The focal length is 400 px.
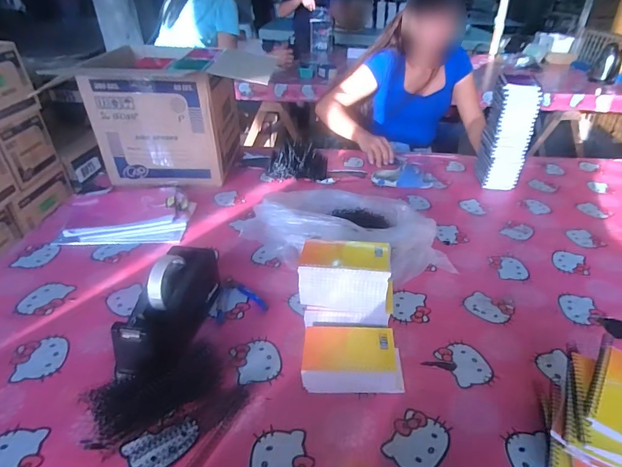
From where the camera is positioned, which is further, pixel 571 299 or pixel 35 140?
pixel 35 140

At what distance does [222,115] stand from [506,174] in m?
0.809

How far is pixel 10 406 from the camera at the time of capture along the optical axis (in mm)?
581

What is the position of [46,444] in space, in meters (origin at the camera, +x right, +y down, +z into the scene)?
(-0.323, 0.260, 0.526)

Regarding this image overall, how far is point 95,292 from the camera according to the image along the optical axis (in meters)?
0.771

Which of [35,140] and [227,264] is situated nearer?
[227,264]

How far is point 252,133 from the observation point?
8.376 feet

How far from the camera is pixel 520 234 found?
89.1 cm

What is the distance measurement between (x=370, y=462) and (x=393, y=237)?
0.400 metres

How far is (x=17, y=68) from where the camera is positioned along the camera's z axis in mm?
2208

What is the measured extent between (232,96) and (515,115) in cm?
80.1

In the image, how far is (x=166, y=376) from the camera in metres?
0.570

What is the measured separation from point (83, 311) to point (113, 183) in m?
0.508

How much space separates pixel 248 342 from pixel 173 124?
644 millimetres

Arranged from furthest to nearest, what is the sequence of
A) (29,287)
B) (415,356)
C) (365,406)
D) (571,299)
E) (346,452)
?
1. (29,287)
2. (571,299)
3. (415,356)
4. (365,406)
5. (346,452)

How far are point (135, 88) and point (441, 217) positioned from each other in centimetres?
80.7

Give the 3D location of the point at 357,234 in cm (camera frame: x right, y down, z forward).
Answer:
(9.0, 0.1, 74.5)

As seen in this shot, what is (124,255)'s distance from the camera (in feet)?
2.859

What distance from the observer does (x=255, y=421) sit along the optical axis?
1.750 ft

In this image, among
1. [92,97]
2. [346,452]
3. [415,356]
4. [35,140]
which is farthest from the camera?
[35,140]

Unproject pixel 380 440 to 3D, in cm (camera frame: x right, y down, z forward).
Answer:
(9.1, 26.5, 50.2)

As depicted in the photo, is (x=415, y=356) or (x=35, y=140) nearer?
(x=415, y=356)

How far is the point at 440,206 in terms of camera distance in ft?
3.344
